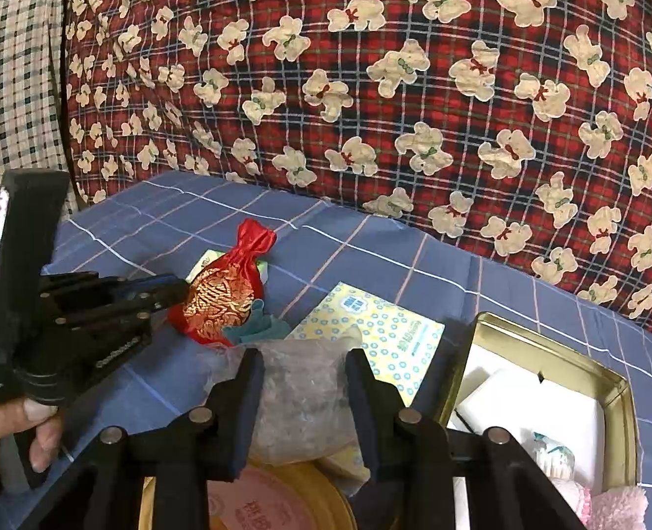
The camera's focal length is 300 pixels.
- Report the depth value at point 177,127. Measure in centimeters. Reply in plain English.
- The camera is separated from point 177,127 by 52.4 cm.
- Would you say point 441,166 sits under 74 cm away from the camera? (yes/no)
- yes
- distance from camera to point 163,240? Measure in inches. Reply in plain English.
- From the viewpoint of this photo, point 163,240 is 14.3 in away.
